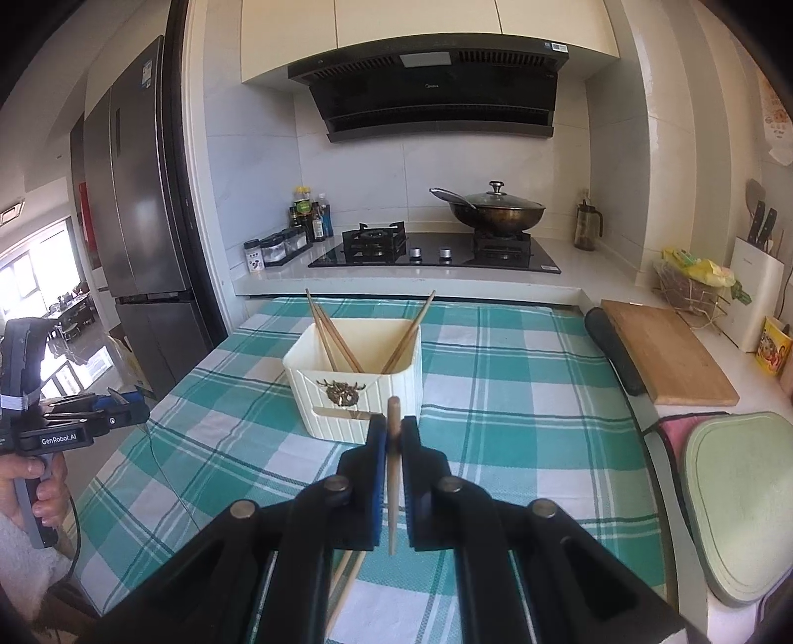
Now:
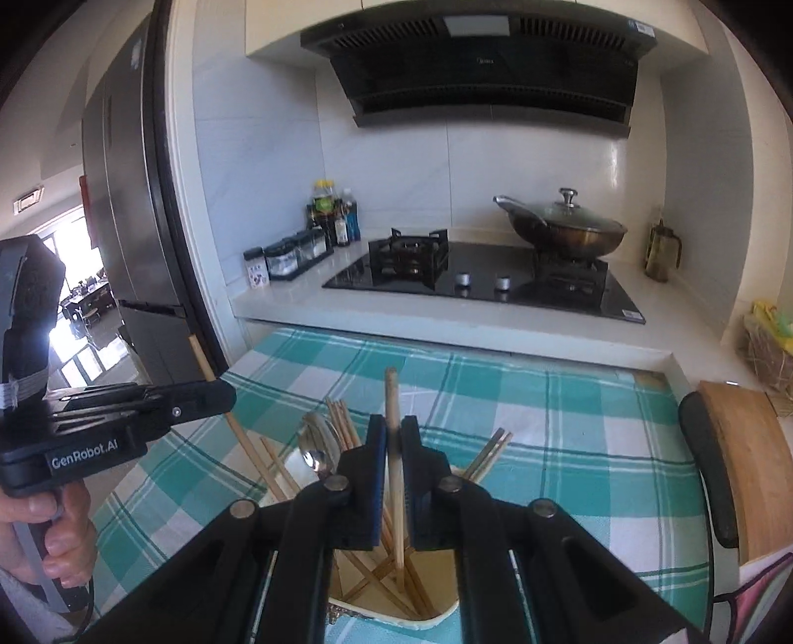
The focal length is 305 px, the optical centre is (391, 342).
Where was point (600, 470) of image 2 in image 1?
[521, 357]
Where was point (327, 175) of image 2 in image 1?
[304, 183]
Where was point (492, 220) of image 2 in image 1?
[440, 214]
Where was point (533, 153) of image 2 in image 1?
[473, 157]
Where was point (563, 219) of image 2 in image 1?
[491, 203]
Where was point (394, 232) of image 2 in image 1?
[362, 226]
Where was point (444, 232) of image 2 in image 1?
[401, 223]
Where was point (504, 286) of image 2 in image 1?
[447, 255]
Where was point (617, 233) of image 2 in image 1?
[536, 210]
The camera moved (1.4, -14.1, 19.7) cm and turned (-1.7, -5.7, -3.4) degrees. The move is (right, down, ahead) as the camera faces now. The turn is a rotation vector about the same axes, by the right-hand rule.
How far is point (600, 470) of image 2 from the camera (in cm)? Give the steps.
In image 1: (521, 357)
Lens distortion: too large to triangulate
Depth by eye: about 30.5 cm
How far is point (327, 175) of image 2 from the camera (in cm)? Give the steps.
In image 1: (304, 183)
Lens distortion: too large to triangulate
Depth by eye: about 103.0 cm
